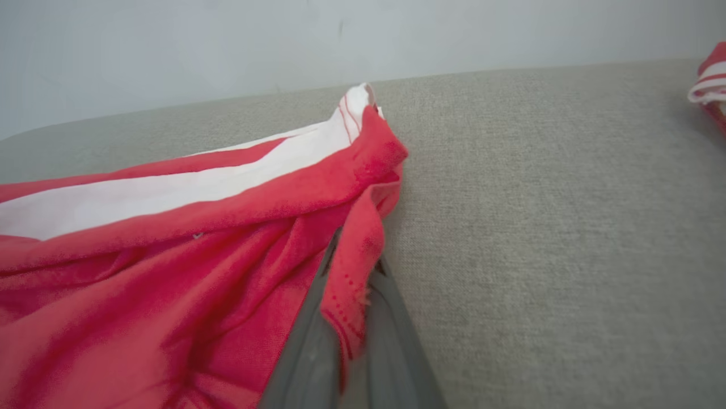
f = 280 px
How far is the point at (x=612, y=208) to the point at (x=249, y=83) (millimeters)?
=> ~462 mm
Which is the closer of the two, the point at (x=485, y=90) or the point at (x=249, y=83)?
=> the point at (x=485, y=90)
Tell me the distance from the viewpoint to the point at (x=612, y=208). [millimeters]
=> ~116 mm
